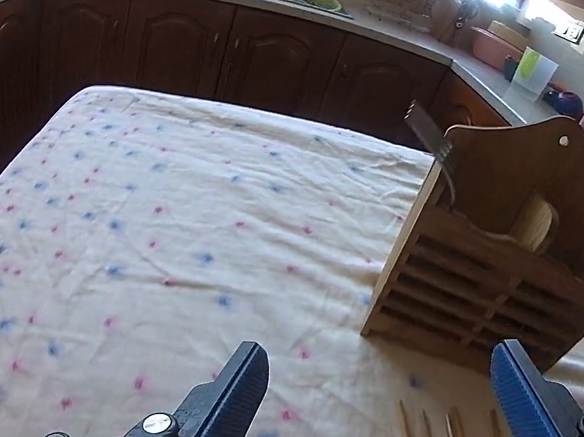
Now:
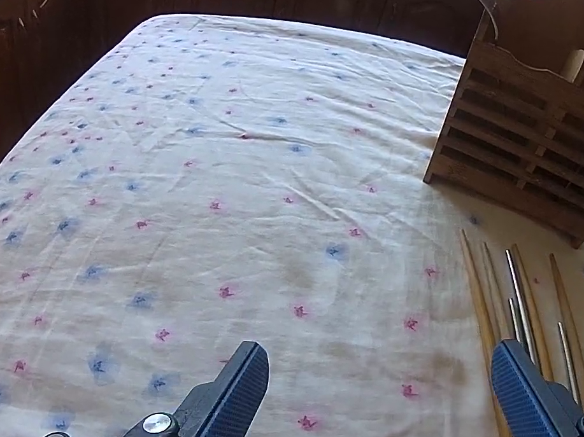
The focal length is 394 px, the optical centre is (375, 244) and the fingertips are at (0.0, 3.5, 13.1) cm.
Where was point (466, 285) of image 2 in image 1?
out of view
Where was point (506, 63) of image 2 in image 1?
[460, 231]
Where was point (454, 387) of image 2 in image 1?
out of view
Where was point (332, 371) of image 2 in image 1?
out of view
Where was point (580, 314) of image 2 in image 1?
out of view
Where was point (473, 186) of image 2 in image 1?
[414, 342]
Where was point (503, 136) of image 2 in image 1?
[450, 299]
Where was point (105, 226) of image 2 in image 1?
[30, 401]
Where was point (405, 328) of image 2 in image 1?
out of view
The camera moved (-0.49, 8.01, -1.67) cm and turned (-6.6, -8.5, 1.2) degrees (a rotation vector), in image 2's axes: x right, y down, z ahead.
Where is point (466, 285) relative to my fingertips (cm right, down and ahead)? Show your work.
In image 1: out of view, so can't triangulate
Estimated depth: about 23.0 cm
Right of the camera = (x - centre x) * depth / focal length = (466 - 375) * 23.0 / 394 = 5.3 cm
Down from the camera = (y - centre y) * depth / focal length = (285 - 244) * 23.0 / 394 = 2.4 cm
From the fingertips = (right, down, depth) - fingertips = (5.3, 2.4, 23.0) - (0.0, 3.5, 13.1) = (5.3, -1.1, 9.9) cm
If I closed now, would that point be between the fingertips? no
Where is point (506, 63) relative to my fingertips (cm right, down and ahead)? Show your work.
In image 1: (460, 231)
Lens distortion: too large to triangulate
Estimated depth: about 21.7 cm
Right of the camera: about 8.1 cm
Down from the camera: about -11.2 cm
From the fingertips = (right, down, depth) - fingertips = (8.1, -11.2, 21.7) - (0.0, 3.5, 13.1) = (8.1, -14.7, 8.6) cm
If I closed now, would that point be between the fingertips? no
